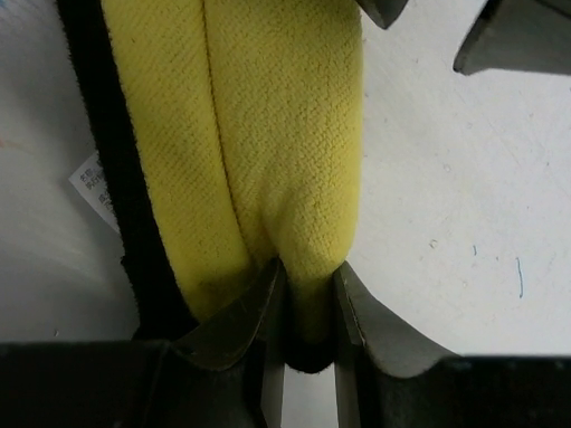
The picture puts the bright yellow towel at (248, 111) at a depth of 5 in.
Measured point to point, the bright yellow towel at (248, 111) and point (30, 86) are 2 in apart.
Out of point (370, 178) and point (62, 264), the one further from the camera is point (370, 178).
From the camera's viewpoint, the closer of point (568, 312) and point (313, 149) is point (313, 149).
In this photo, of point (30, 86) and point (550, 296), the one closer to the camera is point (30, 86).
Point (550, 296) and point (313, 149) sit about 8 in from each other.
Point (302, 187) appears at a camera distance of 5 in.
